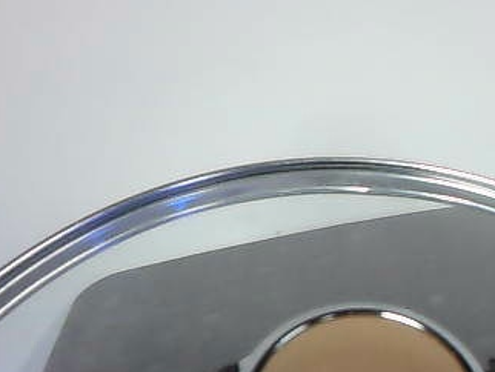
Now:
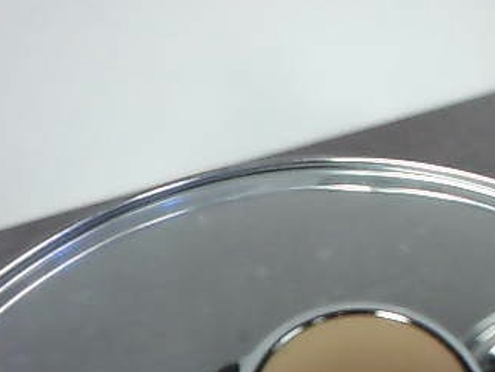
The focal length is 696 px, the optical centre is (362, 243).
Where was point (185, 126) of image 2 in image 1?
hidden
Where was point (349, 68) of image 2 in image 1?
[468, 135]
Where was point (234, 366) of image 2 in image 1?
on the gripper
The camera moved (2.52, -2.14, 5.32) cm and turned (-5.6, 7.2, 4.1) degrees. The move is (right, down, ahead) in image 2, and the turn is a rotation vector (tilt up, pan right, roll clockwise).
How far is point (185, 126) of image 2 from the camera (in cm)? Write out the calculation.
Same point in image 1: hidden, so can't triangulate
Depth ≈ 78.0 cm
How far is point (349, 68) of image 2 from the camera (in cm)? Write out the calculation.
Same point in image 1: (468, 135)
Lens distortion: small
With the camera's turn undone = (468, 135) rotated by (5.6, -7.2, -4.1) degrees = (371, 61)
Shift in x = 371 - 349 = 22 px
Pixels from centre = 371 - 362 = 9 px
Depth = (focal length · move right - pixels from centre · move ahead) / shift = (696 · 2.52 - 9 · 5.32) / 22 = (1753.92 - 47.88) / 22 = 1706.04 / 22 = 77.5 cm
